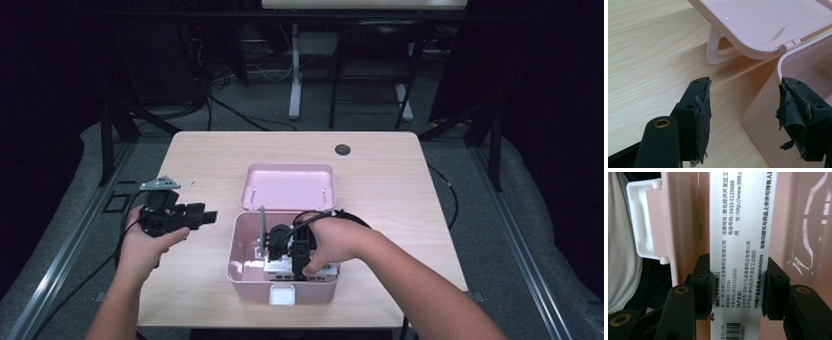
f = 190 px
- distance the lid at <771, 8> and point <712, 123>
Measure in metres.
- Somewhere around 0.175 m.
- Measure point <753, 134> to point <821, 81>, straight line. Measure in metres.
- My estimate is 0.173 m.
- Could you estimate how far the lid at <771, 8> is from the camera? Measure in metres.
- 0.254 m from the camera.
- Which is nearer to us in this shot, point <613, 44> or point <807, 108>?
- Point <807, 108> is nearer the lens.
